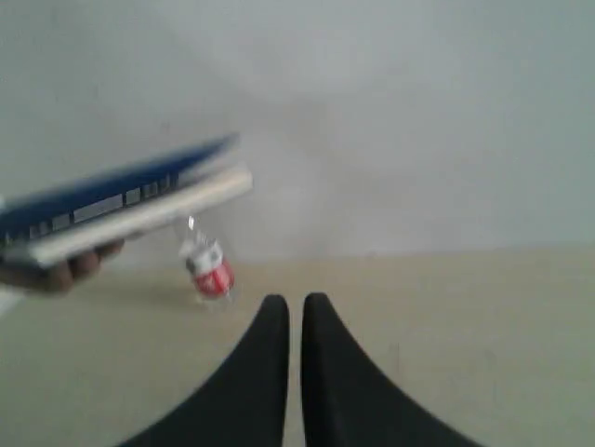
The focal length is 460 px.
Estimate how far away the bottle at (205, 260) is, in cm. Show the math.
Real size ≈ 6.5 cm
Edges: (187, 268), (223, 253)
Size in pixels = sqrt((223 - 187)^2 + (268 - 253)^2) = 39 px
Depth = focal length * real size / size in pixels = 460 * 6.5 / 39 = 76.7 cm
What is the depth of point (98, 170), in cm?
87.9
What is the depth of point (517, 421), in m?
0.47
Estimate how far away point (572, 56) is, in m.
0.55
